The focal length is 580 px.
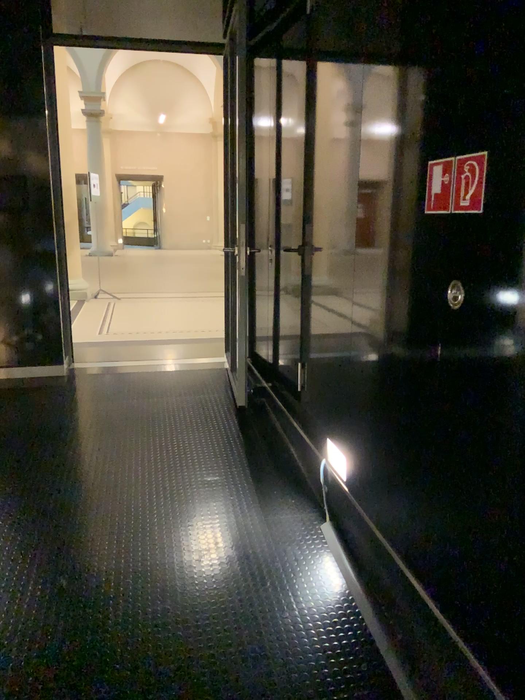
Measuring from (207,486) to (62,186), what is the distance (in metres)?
2.96

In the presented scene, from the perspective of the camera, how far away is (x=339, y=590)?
7.40 ft

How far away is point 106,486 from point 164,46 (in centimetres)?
336

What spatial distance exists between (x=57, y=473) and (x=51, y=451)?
272 mm

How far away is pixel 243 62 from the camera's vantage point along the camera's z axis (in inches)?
157

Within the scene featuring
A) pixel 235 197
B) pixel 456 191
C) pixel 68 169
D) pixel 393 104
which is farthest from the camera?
pixel 68 169

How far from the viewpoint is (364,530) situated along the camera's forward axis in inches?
94.6

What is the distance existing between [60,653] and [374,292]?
1673 mm

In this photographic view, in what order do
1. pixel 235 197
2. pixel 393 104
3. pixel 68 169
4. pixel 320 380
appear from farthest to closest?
1. pixel 68 169
2. pixel 235 197
3. pixel 320 380
4. pixel 393 104

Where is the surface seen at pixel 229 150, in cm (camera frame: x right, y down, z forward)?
(-22, -136, 412)

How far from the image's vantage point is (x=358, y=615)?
2127 mm

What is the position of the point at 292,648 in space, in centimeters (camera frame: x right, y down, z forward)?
(11, 104, 198)

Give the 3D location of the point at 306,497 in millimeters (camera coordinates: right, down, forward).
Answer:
(226, 783, 2924)

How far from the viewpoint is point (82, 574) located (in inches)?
91.4

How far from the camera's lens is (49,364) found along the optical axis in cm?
481

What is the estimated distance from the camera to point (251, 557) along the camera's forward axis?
2443 mm

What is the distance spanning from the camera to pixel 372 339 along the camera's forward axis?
7.27 feet

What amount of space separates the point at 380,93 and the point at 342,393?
3.99 feet

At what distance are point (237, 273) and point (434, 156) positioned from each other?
107 inches

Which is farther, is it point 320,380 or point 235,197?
point 235,197

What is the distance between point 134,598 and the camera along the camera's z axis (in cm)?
219

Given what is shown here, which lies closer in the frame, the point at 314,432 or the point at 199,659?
the point at 199,659

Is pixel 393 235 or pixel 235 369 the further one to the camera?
pixel 235 369
